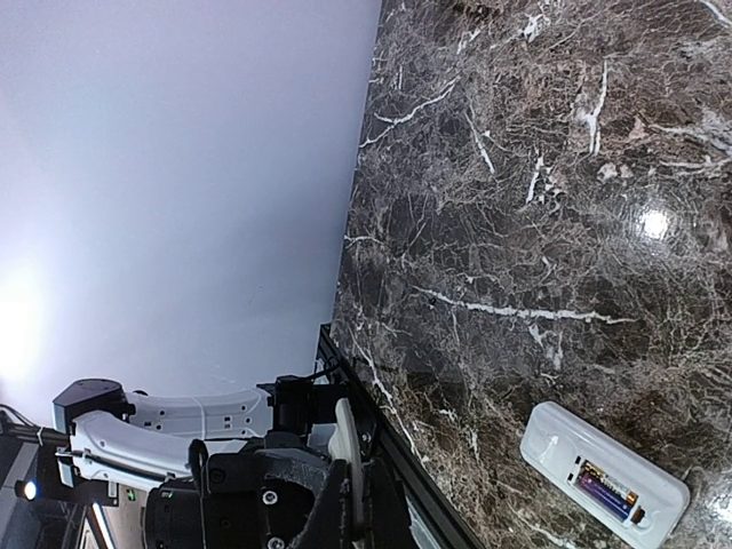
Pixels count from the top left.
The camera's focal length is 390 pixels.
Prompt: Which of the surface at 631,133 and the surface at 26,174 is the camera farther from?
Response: the surface at 26,174

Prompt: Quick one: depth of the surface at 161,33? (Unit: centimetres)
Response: 53.9 cm

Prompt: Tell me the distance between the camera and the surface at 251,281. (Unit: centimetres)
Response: 70.4 cm

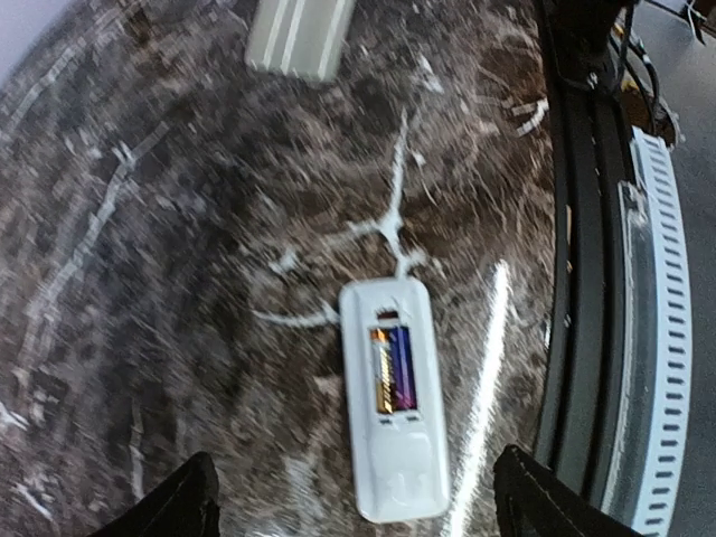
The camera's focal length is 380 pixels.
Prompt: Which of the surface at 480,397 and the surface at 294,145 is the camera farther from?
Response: the surface at 294,145

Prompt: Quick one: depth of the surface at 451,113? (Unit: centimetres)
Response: 27.2 cm

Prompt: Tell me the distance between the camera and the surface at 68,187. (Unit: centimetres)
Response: 27.0 cm

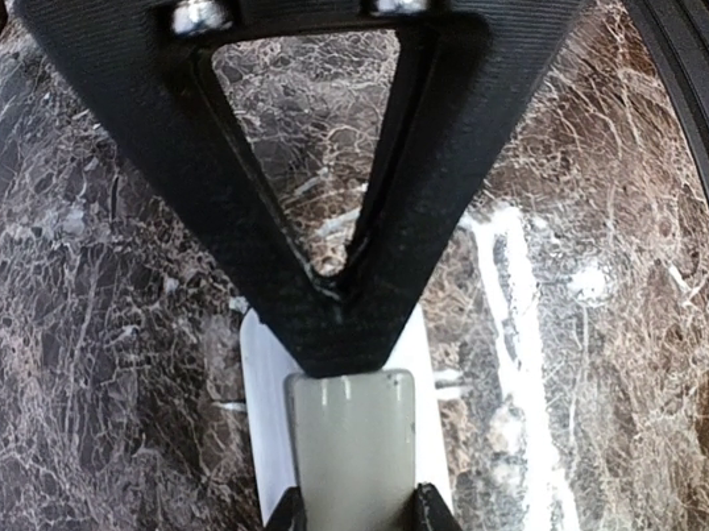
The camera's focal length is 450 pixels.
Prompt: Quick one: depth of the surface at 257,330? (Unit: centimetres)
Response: 12.6 cm

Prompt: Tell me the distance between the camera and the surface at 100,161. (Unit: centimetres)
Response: 15.4 cm

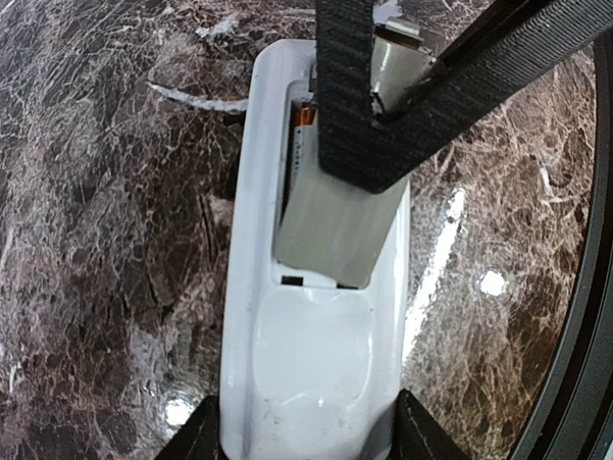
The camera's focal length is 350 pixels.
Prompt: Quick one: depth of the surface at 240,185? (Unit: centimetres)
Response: 9.4 cm

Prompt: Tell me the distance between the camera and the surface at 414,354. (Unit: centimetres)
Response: 10.1 cm

